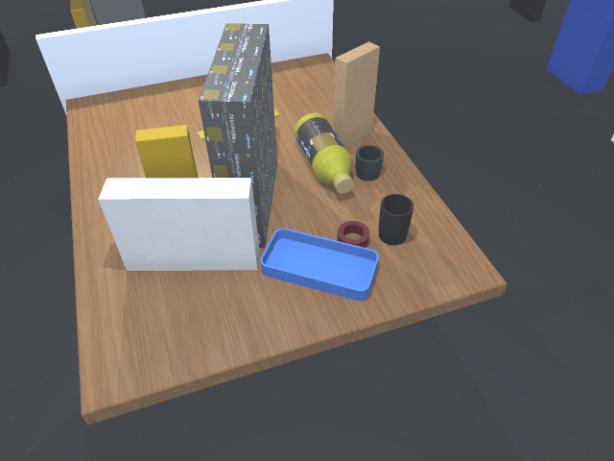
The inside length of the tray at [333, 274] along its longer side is 6 inches.
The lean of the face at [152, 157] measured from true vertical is 0 degrees.
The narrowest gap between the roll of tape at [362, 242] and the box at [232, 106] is 4 inches.
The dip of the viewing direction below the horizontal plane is 46 degrees.
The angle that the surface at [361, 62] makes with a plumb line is 1 degree.
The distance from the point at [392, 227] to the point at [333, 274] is 4 inches.
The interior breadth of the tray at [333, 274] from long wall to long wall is 3 inches.
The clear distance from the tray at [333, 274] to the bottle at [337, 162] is 4 inches.
